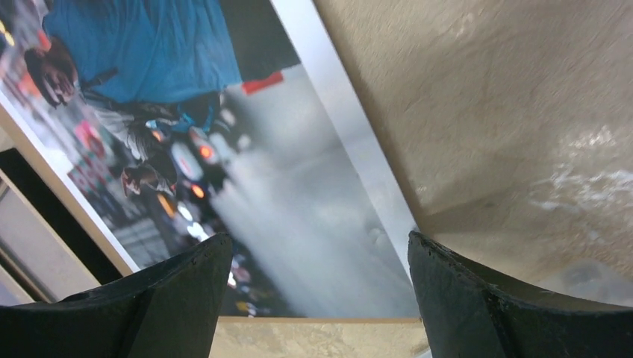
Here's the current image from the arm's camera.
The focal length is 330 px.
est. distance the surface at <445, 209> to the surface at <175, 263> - 109mm
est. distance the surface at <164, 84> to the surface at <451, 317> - 177mm
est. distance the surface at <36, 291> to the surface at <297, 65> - 701mm
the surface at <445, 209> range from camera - 142mm
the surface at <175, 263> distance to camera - 101mm
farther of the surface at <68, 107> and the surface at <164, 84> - the surface at <68, 107>
